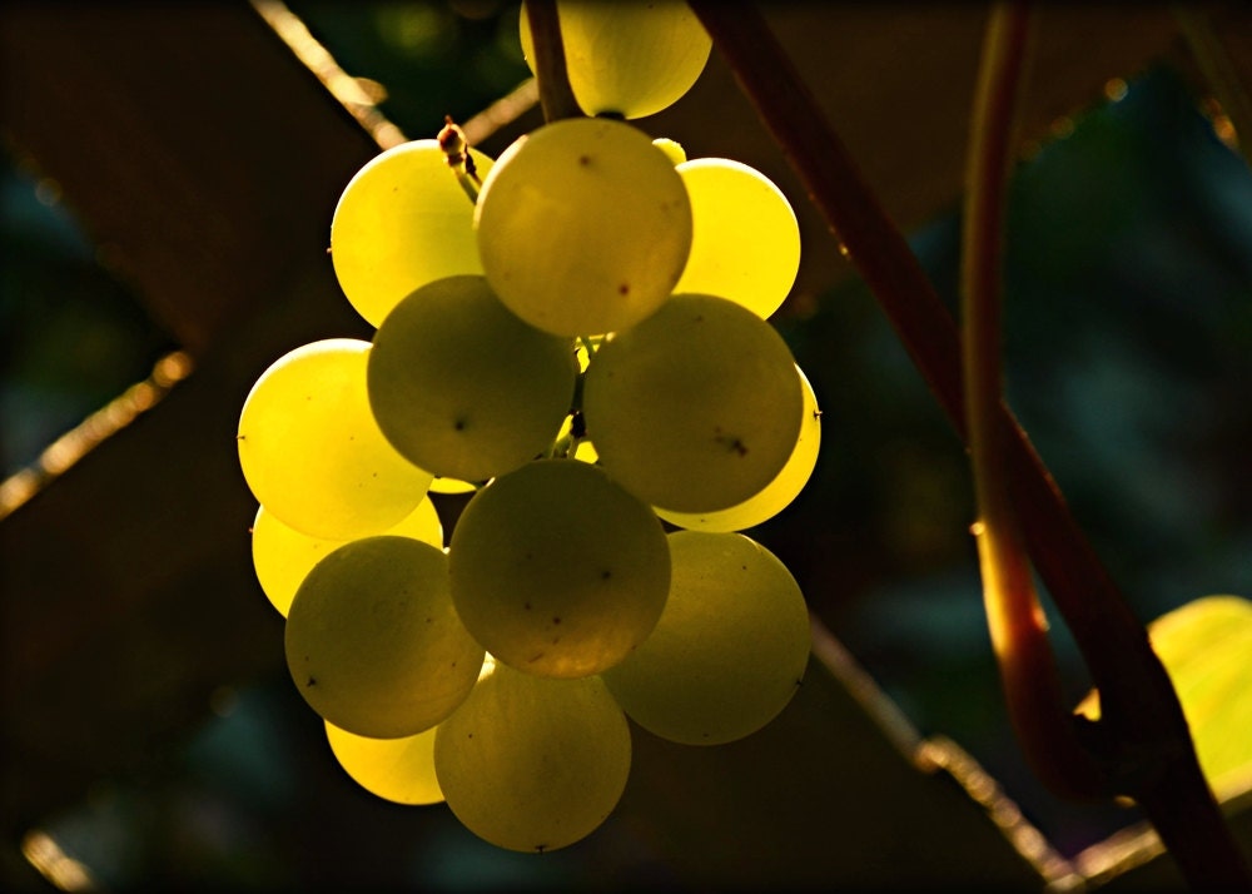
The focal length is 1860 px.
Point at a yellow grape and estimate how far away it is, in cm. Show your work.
Location: (559, 570)
Endpoints: (461, 515), (654, 622)
Size in pixels = √((654 - 461)² + (622 - 515)²) = 221 px
Real size ≈ 1.8 cm
Distance from the camera = focal length · real size / size in pixels = 1860 · 1.8 / 221 = 15.1 cm
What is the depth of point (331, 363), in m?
0.167
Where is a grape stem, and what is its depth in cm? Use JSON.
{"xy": [460, 158], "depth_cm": 15.5}
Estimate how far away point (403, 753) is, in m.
0.174
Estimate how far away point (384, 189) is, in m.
0.164
